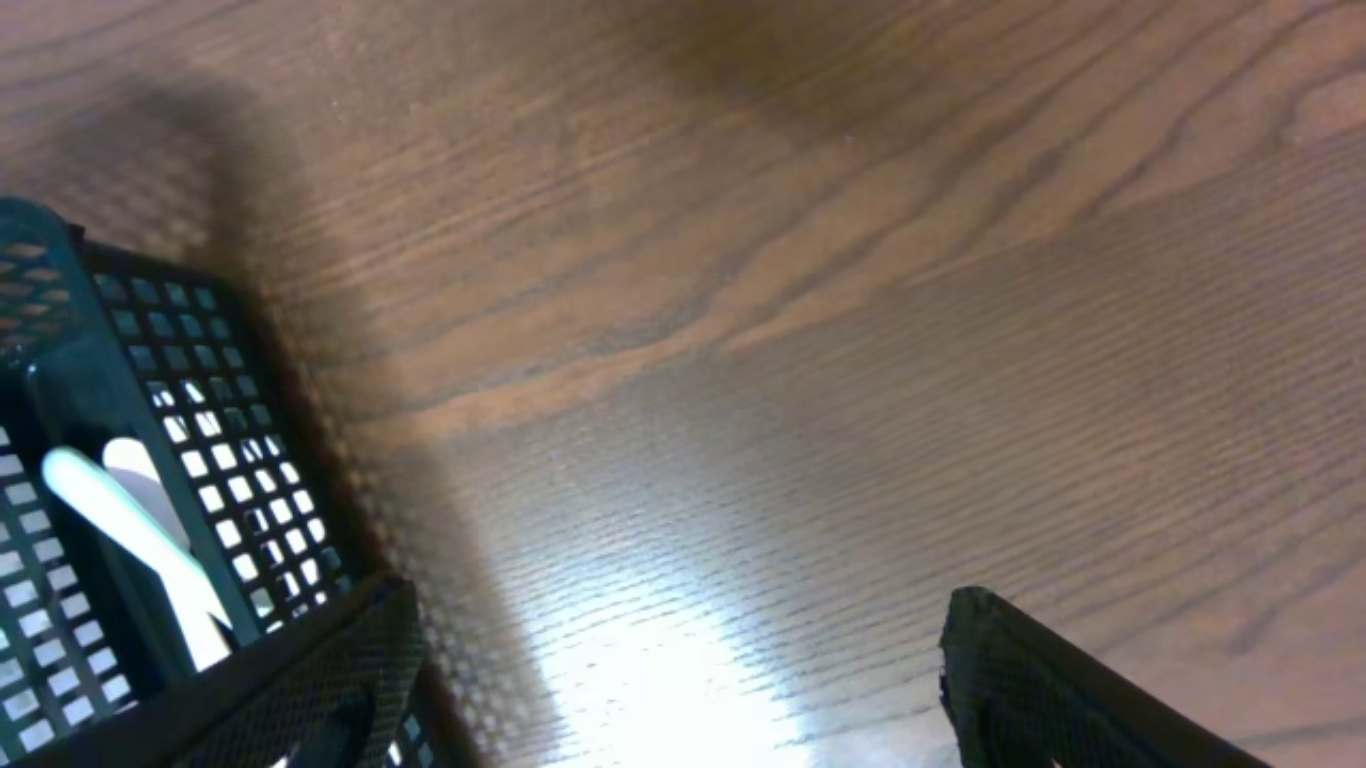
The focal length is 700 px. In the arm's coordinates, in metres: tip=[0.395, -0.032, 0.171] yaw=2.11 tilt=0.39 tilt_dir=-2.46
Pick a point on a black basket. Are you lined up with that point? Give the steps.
Black basket: at (131, 353)
Where the gripper would land: (704, 450)
Error right in the image ≈ -0.169 m
Error up in the image ≈ 0.038 m
Image right, in the arm's axes = (cos(yaw), sin(yaw)) = (cos(2.11), sin(2.11)) = (-0.513, 0.858)
Image up, in the arm's axes = (-sin(yaw), cos(yaw)) = (-0.858, -0.513)
Move = error right × image right + error up × image up = -0.169 × (-0.513, 0.858) + 0.038 × (-0.858, -0.513) = (0.054, -0.164) m
New position = tip + move = (0.395, -0.032) + (0.054, -0.164) = (0.449, -0.196) m
Length of the move = √(0.054² + (-0.164)²) = 0.173 m
Lined up (within 0.02 m)? 0.173 ≥ 0.02, so no
